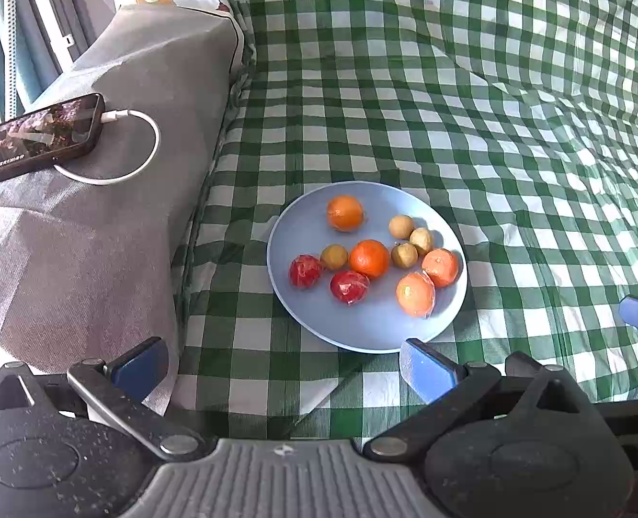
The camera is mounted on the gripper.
Say the depth of the blue plate at [359, 333].
Answer: 306 millimeters
Say the depth of the phone at [26, 144].
Answer: 199 millimeters
Say the depth of the grey cushion at [105, 242].
Answer: 211 millimeters
Say the depth of the point at [118, 85].
Answer: 264 millimeters
Say the depth of the point at [512, 97].
Answer: 537 millimeters
